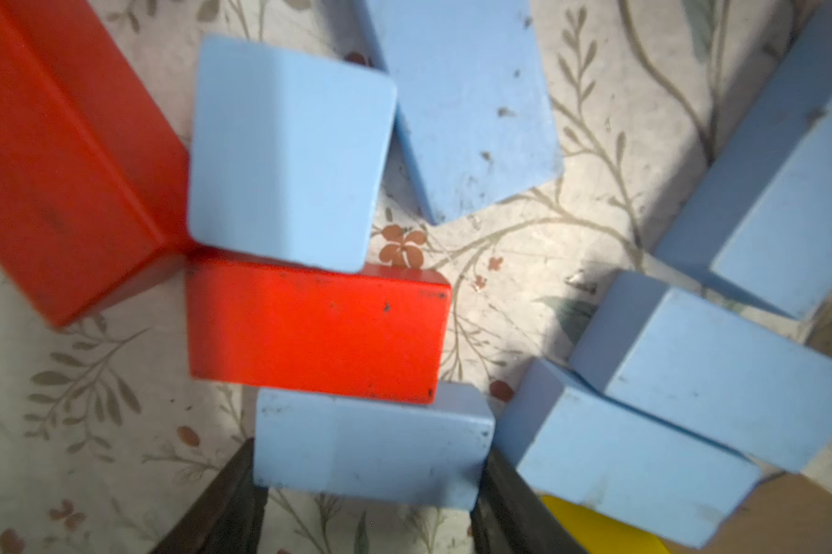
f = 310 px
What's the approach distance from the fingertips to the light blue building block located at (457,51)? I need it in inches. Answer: The remaining forward travel before the fingers are even with the light blue building block located at (457,51) is 0.4 in.
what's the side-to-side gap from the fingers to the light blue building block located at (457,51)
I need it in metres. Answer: Centering the tool tip on the light blue building block located at (457,51) calls for a sideways translation of 0.016 m right.
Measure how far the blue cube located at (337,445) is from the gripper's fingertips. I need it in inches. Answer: The gap between the jaw tips and the blue cube located at (337,445) is about 0.9 in.
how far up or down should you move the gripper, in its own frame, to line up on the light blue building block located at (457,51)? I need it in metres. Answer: In gripper coordinates, the vertical correction needed to align with the light blue building block located at (457,51) is 0.097 m up.
